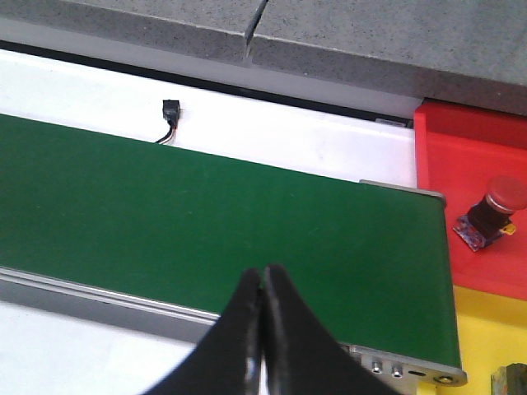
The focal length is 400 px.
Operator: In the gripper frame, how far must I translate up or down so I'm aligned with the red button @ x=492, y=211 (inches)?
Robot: Down 3.2 in.
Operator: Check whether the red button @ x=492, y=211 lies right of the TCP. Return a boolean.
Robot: True
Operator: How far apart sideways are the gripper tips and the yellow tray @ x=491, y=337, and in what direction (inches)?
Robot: Right 7.7 in.
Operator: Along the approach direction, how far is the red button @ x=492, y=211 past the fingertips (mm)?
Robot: Roughly 248 mm.
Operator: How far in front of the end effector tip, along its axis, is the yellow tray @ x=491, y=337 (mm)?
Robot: Roughly 191 mm.
